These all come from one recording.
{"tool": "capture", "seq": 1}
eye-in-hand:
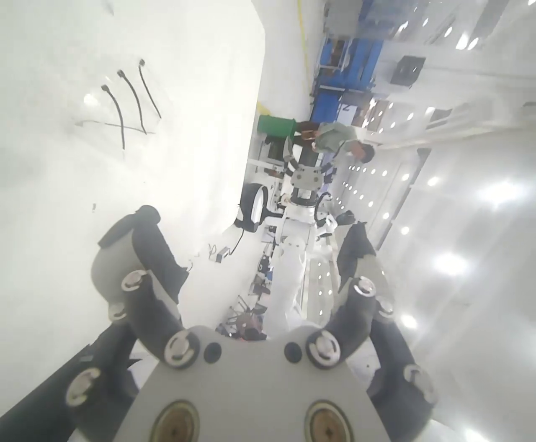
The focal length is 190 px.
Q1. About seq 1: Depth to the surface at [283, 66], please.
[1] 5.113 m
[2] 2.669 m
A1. 2

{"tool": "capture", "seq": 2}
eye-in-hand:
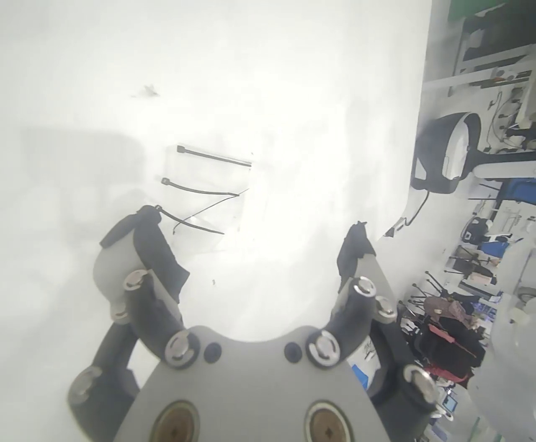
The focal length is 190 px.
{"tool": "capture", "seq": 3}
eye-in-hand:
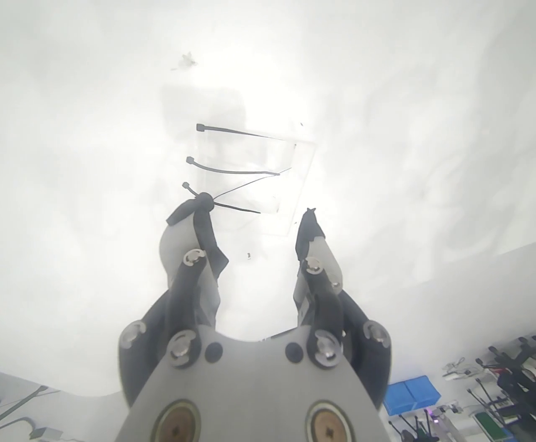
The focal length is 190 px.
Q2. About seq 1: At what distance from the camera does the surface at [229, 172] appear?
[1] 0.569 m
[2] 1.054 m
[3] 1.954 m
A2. 1

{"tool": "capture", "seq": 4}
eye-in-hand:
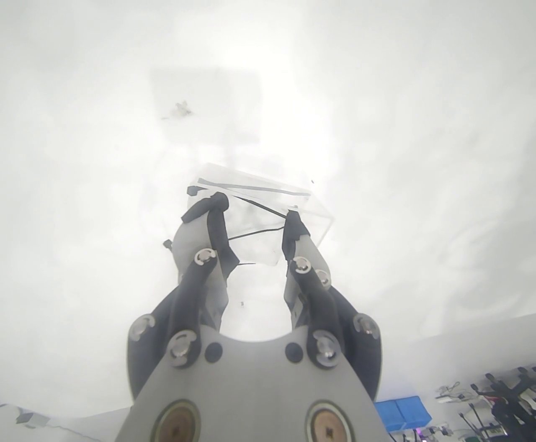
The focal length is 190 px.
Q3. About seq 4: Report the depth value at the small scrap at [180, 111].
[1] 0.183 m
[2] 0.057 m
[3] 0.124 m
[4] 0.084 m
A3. 3

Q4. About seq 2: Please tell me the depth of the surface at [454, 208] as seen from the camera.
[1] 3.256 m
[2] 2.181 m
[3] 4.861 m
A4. 1

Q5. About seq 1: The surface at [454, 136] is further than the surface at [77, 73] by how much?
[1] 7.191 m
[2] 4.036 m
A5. 2

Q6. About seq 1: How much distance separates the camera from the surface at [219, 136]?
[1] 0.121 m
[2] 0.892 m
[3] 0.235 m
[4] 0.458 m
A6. 4

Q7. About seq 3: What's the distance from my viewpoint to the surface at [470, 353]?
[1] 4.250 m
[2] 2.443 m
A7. 2

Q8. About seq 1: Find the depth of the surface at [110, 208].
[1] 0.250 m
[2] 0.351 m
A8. 1

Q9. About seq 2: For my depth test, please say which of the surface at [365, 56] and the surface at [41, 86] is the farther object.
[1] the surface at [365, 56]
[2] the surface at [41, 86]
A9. 1

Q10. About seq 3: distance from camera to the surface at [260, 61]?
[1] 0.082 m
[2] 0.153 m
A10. 2

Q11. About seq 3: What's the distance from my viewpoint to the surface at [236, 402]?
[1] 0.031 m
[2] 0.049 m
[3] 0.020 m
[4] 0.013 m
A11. 2

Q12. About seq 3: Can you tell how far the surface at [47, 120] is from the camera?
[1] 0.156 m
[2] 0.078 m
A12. 1

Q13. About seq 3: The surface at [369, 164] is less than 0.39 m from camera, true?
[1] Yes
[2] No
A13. 1

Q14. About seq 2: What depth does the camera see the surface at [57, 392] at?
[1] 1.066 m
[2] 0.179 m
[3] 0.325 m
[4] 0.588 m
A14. 2

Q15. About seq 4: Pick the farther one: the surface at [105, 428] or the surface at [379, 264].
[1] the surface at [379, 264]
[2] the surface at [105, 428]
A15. 2

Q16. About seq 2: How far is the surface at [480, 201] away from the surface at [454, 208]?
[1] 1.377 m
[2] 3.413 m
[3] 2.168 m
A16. 1

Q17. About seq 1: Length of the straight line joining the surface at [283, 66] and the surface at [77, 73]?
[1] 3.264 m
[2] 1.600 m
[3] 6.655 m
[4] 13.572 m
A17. 1

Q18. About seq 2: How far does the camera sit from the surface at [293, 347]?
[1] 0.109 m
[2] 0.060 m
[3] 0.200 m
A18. 2

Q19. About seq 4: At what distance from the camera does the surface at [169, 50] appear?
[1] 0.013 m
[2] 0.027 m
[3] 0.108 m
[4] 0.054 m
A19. 3

